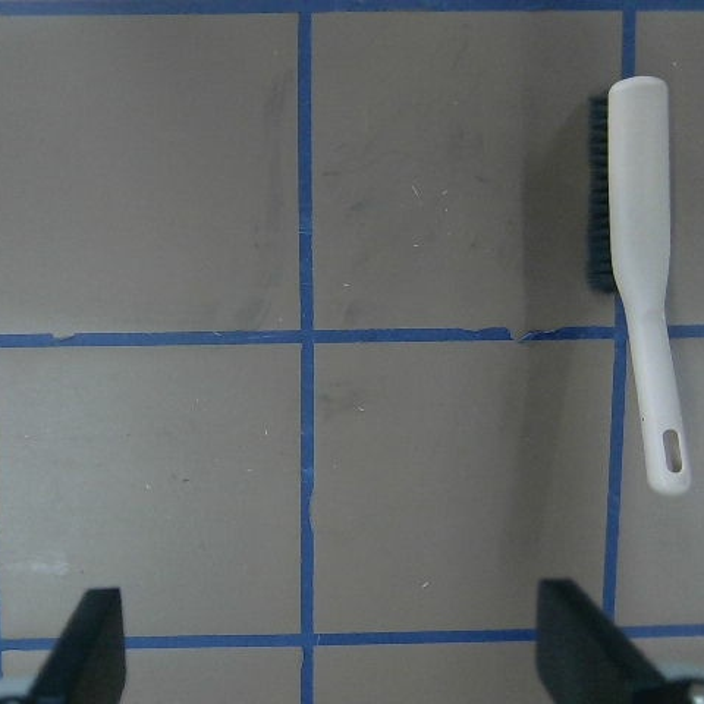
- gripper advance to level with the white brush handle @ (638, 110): 12.1 in
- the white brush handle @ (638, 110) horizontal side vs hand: right
